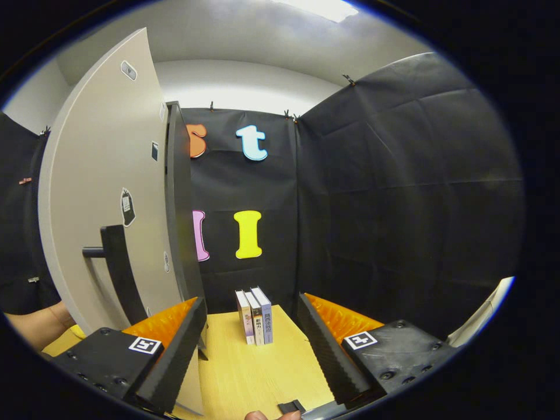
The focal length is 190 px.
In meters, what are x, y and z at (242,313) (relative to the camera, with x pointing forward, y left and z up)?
(0.538, 0.113, -0.400)

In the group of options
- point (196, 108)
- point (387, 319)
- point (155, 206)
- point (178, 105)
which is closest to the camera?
point (155, 206)

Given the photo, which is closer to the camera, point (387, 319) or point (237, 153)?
point (387, 319)

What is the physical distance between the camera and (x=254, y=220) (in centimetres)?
108.8

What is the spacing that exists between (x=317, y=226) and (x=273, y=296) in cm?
59.3

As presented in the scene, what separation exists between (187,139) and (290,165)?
75.2 cm

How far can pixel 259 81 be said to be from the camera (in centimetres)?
120.7

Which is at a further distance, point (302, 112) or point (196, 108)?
point (302, 112)

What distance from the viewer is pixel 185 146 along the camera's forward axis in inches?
21.89

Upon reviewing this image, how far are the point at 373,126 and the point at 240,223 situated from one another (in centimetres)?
89.6

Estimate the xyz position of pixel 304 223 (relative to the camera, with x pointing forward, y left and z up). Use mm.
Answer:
(1170, -158, -97)

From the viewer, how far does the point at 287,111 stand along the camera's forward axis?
4.181 ft

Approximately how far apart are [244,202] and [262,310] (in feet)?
2.304

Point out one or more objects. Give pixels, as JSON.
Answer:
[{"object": "open door", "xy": [107, 192]}, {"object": "wooden table", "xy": [241, 373]}]

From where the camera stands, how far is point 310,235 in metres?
1.125

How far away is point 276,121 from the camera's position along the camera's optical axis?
1206mm

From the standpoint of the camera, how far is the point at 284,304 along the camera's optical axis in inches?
45.78

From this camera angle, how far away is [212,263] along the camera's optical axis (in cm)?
96.5
